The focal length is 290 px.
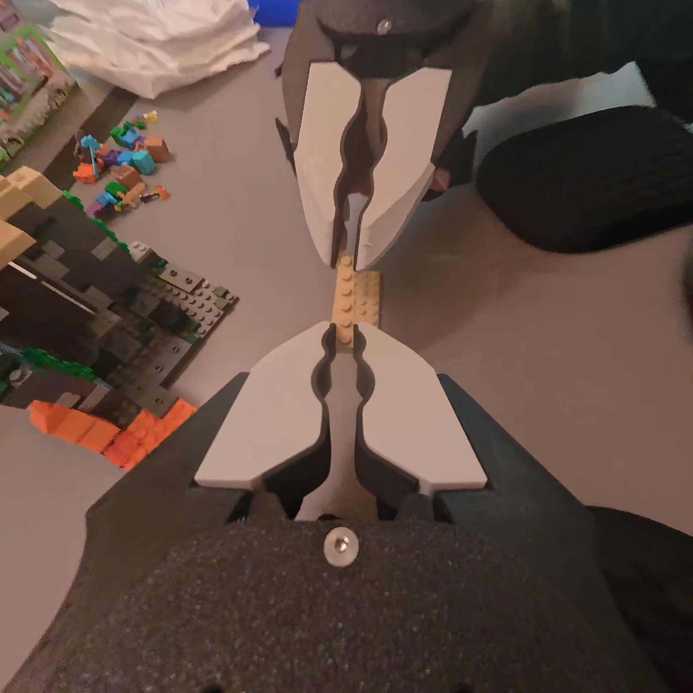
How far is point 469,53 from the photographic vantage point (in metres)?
0.126

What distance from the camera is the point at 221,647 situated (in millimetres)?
39

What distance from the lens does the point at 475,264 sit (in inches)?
8.70

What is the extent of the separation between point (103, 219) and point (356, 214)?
0.766 feet

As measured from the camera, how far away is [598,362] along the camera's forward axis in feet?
0.599

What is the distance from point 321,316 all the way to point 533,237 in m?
0.170

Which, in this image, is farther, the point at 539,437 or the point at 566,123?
the point at 566,123

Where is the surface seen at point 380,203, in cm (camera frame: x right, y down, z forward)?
(1.5, -6.4, 13.0)

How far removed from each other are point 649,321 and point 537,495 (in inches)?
8.31

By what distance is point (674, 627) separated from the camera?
0.116 metres

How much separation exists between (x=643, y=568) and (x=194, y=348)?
0.864 ft

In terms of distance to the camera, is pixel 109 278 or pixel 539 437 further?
pixel 109 278

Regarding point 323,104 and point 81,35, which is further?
point 81,35

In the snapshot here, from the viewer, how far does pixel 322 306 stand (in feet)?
0.703

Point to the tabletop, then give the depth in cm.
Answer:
(525, 337), 19.3 cm

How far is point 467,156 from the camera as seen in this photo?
0.266 meters

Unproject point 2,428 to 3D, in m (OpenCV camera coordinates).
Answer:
(-0.224, 0.053, 0.189)

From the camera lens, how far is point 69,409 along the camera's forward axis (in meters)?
0.161
